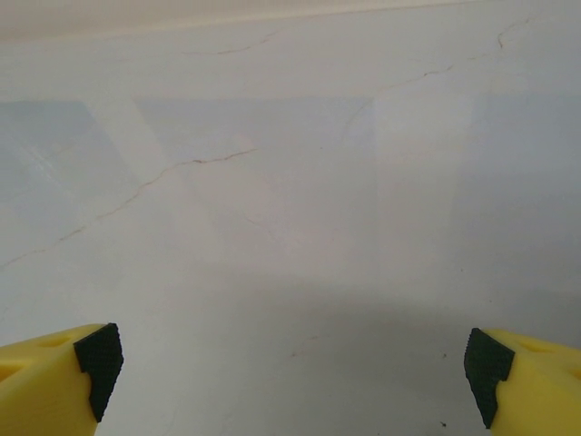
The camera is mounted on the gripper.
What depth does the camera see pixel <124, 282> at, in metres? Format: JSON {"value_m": 0.210}
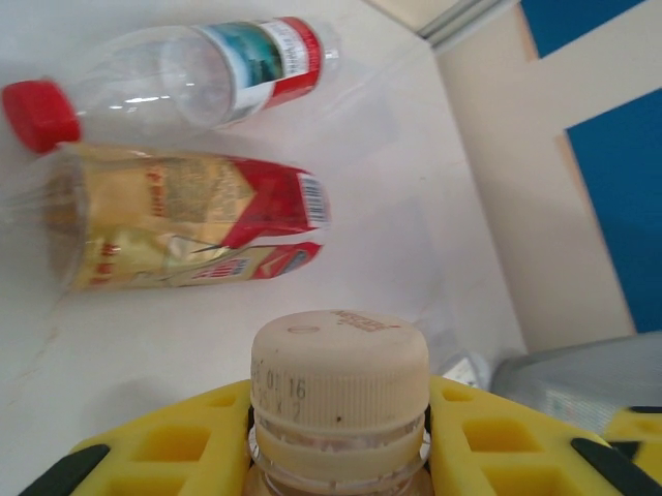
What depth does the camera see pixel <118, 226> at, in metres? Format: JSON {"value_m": 0.165}
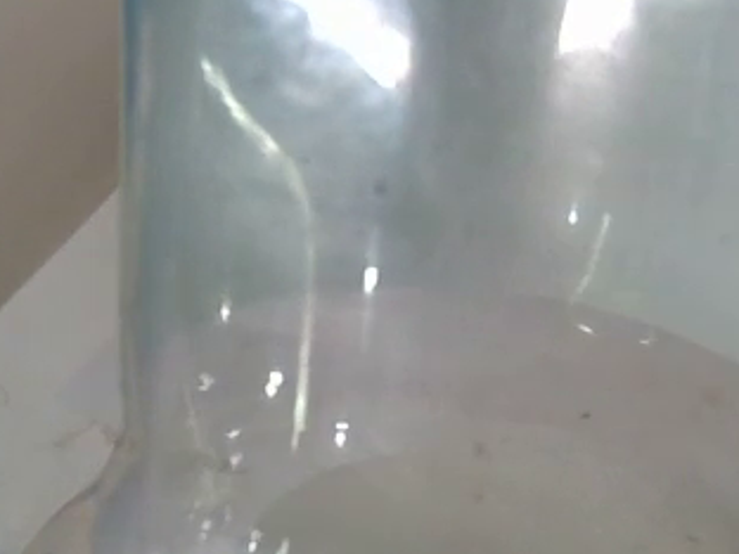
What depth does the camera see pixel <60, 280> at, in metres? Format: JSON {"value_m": 0.560}
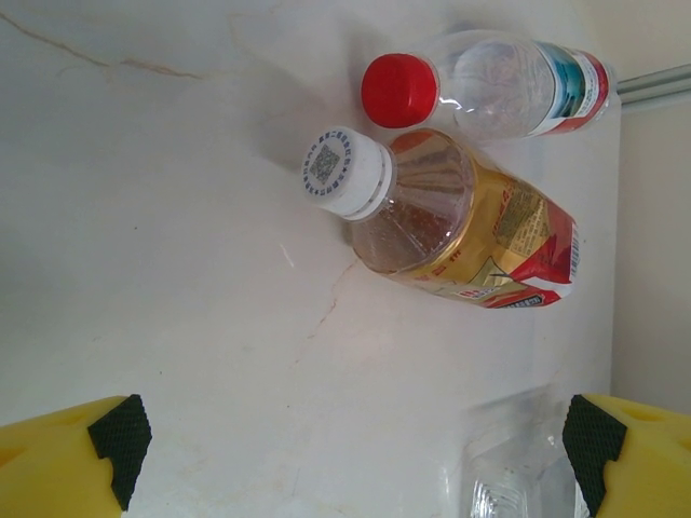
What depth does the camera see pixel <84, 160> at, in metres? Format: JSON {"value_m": 0.123}
